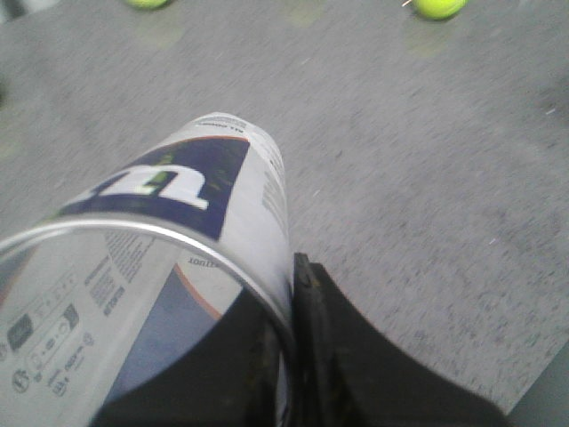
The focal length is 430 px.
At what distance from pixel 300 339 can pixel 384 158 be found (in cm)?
34.9

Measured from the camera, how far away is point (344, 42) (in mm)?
520

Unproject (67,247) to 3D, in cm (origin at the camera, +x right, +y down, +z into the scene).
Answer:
(-6.9, 1.7, 13.9)

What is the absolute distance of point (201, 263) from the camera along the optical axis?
0.592ft

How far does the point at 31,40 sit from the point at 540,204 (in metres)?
0.560

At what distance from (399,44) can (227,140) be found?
1.385 ft

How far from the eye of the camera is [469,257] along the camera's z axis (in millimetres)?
372

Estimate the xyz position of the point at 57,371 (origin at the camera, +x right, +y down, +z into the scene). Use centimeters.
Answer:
(-6.7, 5.2, 12.9)

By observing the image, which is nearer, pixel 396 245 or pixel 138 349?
pixel 138 349

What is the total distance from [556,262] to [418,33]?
0.309 metres

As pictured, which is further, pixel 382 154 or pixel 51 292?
pixel 382 154

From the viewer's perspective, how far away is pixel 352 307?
9.4cm

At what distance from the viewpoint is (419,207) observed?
39.8cm

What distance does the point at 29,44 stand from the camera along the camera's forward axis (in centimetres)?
49.1

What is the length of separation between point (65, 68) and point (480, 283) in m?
0.463

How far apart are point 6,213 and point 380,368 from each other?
396mm

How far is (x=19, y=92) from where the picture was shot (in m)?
0.451

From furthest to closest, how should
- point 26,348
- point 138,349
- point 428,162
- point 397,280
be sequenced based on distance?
point 428,162 → point 397,280 → point 138,349 → point 26,348

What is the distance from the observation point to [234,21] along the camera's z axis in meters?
0.532

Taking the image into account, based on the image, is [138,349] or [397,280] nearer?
[138,349]

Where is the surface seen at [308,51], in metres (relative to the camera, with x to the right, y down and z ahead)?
(0.026, -0.166, 0.508)

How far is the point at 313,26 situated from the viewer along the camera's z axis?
1.753ft

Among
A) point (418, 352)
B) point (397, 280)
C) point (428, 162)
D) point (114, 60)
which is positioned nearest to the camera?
point (418, 352)
